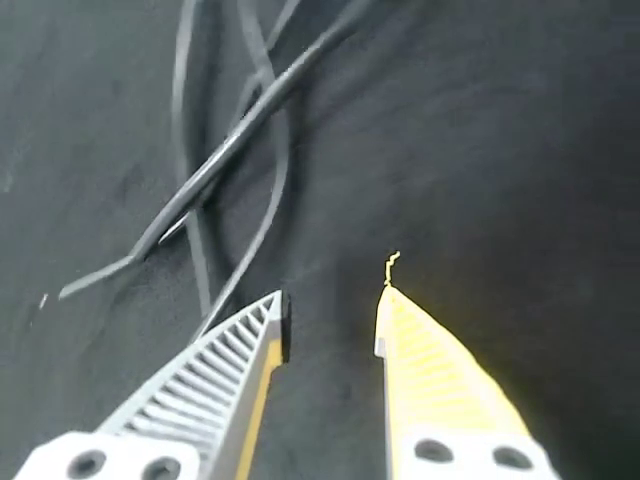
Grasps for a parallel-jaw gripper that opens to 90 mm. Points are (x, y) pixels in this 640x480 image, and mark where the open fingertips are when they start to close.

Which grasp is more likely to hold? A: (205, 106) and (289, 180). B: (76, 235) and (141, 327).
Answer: A

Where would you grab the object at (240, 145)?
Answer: [[191, 144], [245, 204]]

